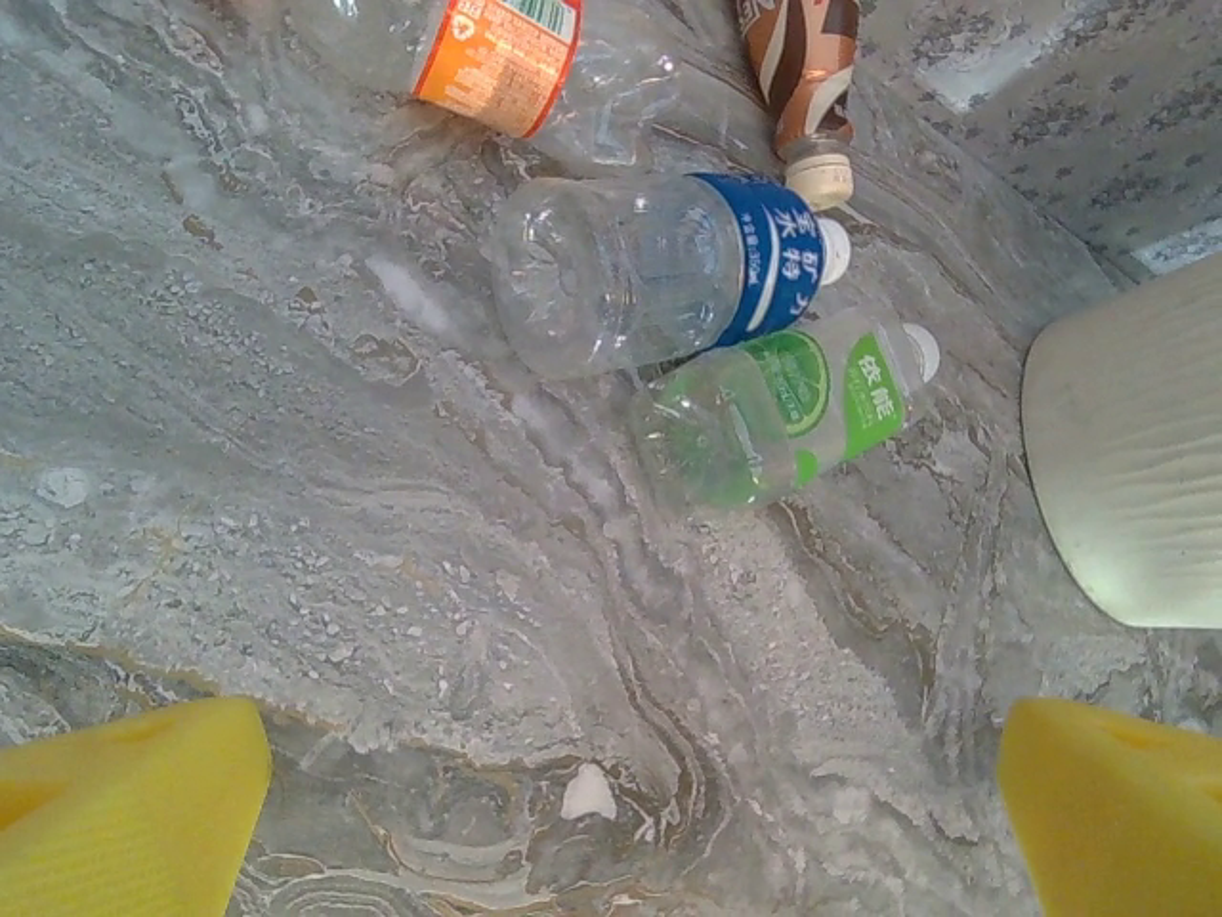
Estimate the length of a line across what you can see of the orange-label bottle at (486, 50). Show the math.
True size ≈ 4.5 cm
Edge pixels: (427, 32), (568, 75)
Apparent size = √((568 − 427)² + (75 − 32)²) = 147 px
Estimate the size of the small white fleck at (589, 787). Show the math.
True size ≈ 1.7 cm
Edge pixels: (589, 763), (589, 816)
Apparent size = 816 − 763 = 53 px
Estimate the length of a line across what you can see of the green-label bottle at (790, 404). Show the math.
True size ≈ 5.4 cm
Edge pixels: (763, 337), (819, 475)
Apparent size = √((819 − 763)² + (475 − 337)²) = 149 px
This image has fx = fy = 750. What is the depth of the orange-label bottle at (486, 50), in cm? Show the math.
Depth = focal length × true size / apparent size = 750 × 4.5 / 147 = 23.0 cm
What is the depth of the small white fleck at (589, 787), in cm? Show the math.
Depth = focal length × true size / apparent size = 750 × 1.7 / 53 = 24.1 cm
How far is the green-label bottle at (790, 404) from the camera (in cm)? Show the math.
Depth = focal length × true size / apparent size = 750 × 5.4 / 149 = 27.2 cm
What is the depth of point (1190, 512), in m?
0.39
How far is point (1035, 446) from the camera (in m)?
0.45
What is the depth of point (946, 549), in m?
0.40
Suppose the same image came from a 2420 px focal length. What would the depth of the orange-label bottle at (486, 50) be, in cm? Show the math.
Depth = focal length × true size / apparent size = 2420 × 4.5 / 147 = 74.1 cm
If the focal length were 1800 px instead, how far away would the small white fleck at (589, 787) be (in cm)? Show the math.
Depth = focal length × true size / apparent size = 1800 × 1.7 / 53 = 57.7 cm
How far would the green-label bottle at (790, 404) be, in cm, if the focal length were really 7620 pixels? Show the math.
Depth = focal length × true size / apparent size = 7620 × 5.4 / 149 = 276.2 cm
